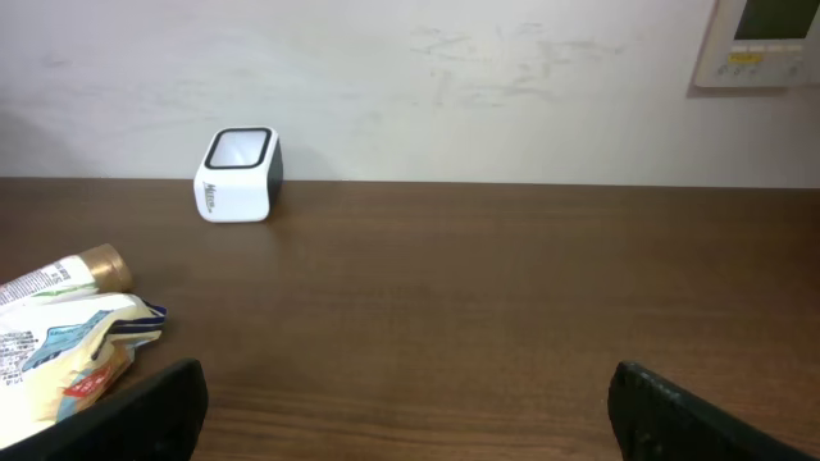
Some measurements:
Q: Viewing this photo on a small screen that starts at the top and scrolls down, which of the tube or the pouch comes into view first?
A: the tube
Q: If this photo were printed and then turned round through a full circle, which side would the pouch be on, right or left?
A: left
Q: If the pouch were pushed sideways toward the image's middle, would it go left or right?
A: right
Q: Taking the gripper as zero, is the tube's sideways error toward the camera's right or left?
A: left
